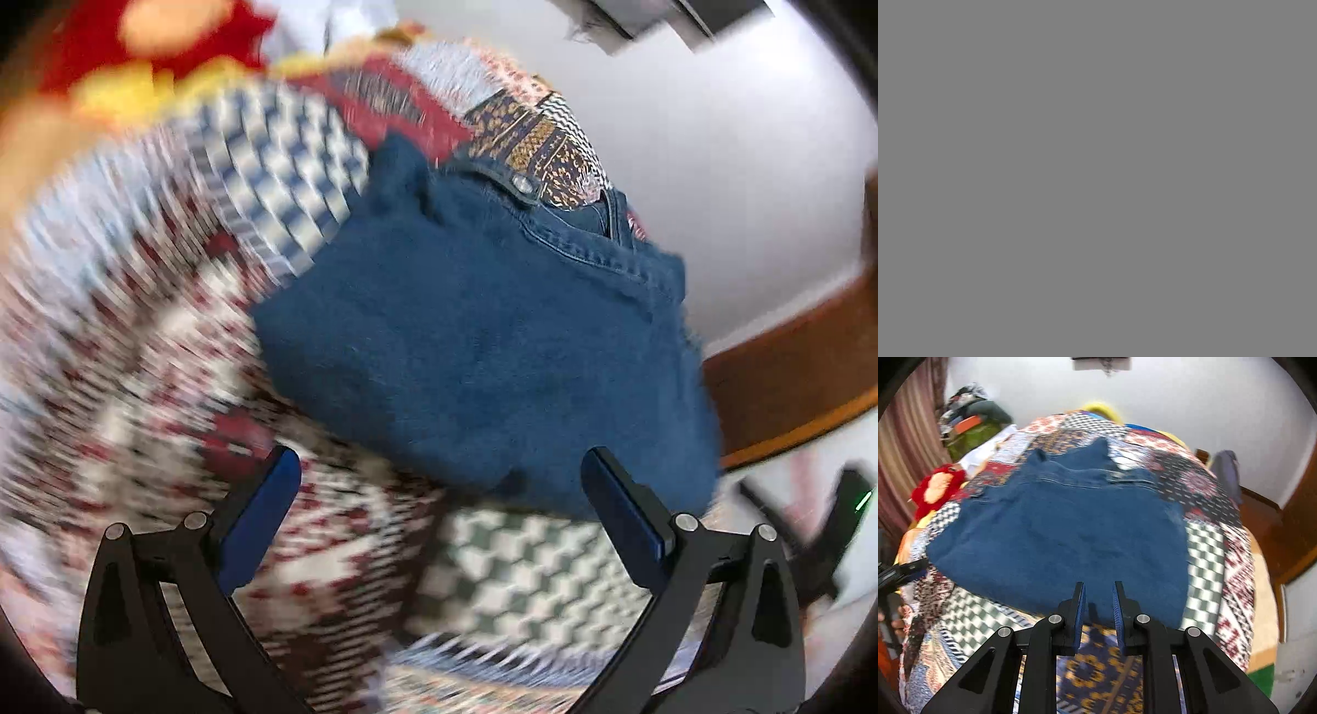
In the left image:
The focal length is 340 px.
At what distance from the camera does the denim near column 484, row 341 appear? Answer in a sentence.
The distance between the lens and the denim near column 484, row 341 is 6.4 in.
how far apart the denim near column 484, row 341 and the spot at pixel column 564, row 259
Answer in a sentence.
The direct distance between the denim near column 484, row 341 and the spot at pixel column 564, row 259 works out to 4.7 in.
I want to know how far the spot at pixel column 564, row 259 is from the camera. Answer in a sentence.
The camera sees the spot at pixel column 564, row 259 at a depth of 9.1 in.
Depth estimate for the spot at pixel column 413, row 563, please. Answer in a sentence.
Measured from the camera, the spot at pixel column 413, row 563 is 5.5 in away.
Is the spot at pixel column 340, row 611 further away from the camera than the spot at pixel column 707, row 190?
Nope.
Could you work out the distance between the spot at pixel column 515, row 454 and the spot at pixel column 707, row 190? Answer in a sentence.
The distance from the spot at pixel column 515, row 454 to the spot at pixel column 707, row 190 is 66.5 in.
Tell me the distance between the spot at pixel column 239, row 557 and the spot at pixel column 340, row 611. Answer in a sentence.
The real-world distance between the spot at pixel column 239, row 557 and the spot at pixel column 340, row 611 is approximately 3.5 in.
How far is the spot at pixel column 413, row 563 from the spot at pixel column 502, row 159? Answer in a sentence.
From the spot at pixel column 413, row 563 to the spot at pixel column 502, row 159 it is 13.8 in.
